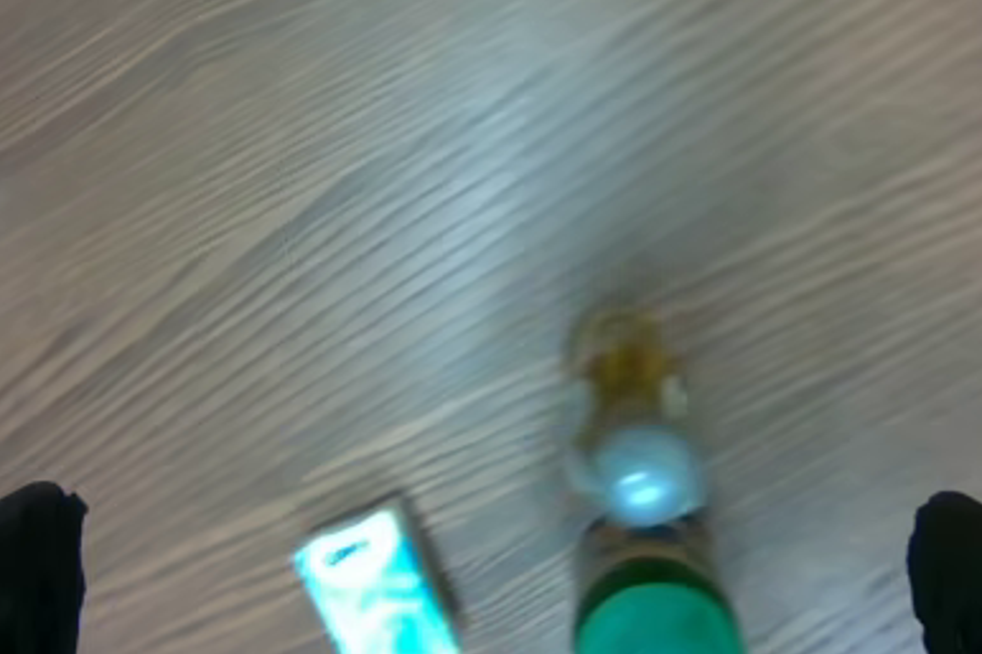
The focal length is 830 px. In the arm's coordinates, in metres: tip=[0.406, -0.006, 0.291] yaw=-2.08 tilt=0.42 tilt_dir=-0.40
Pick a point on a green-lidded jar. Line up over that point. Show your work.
Green-lidded jar: at (657, 629)
Where the gripper would land: (548, 296)
Offset right in the image ≈ 0.043 m
Offset up in the image ≈ -0.117 m
Image right, in the arm's axes = (cos(yaw), sin(yaw)) = (cos(-2.08), sin(-2.08)) = (-0.487, -0.873)
Image up, in the arm's axes = (-sin(yaw), cos(yaw)) = (0.873, -0.487)
Move = offset right × image right + offset up × image up = 0.043 × (-0.487, -0.873) + (-0.117) × (0.873, -0.487) = (-0.123, 0.019) m
New position = tip + move = (0.406, -0.006) + (-0.123, 0.019) = (0.283, 0.013) m
Length of the move = √((-0.123)² + 0.019²) = 0.124 m
Already lined up (within 0.02 m)? 0.124 ≥ 0.02, so no
